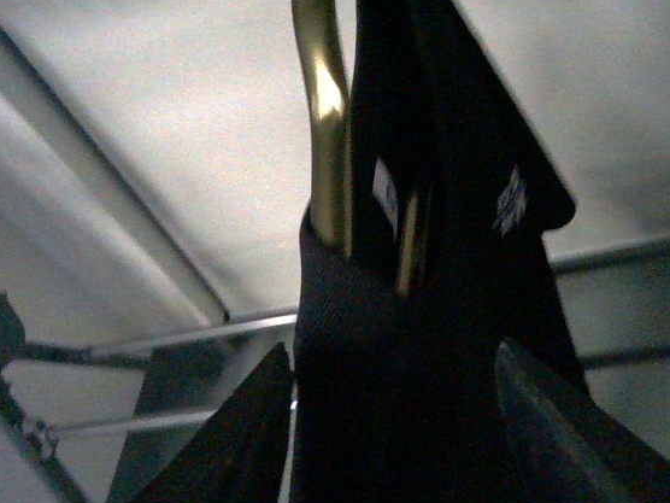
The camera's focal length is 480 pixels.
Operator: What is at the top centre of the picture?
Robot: It is a shiny, gold-coloured curved bar or tube.
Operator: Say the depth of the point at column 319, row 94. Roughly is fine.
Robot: 10 cm
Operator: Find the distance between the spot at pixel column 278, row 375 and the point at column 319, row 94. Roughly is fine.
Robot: 6 cm
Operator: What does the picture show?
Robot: A dark close-up shows black fabric hanging from a shiny gold-coloured curved piece, with a pale surface and grey rails behind it.
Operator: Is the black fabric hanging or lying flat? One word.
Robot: Hanging
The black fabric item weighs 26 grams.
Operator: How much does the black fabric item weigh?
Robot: The black fabric item weighs 26 grams.
